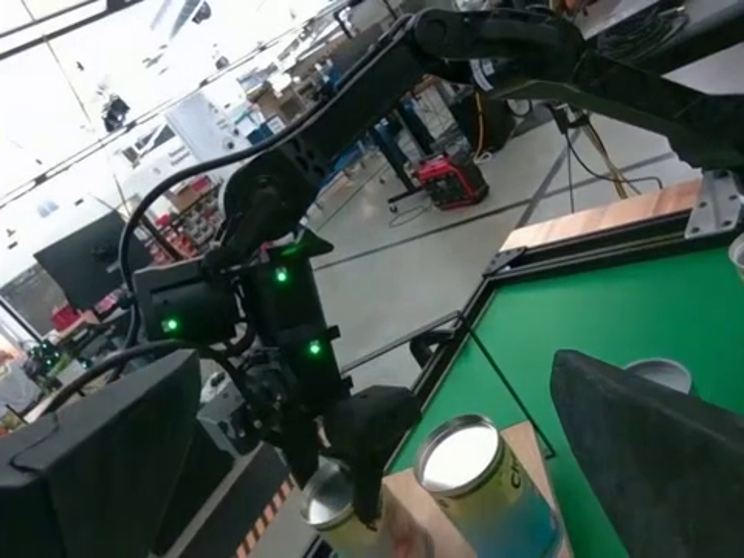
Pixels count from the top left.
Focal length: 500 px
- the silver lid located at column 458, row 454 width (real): 0.065 m
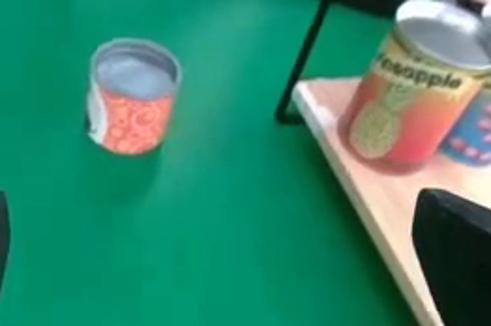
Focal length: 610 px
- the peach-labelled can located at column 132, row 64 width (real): 0.058 m
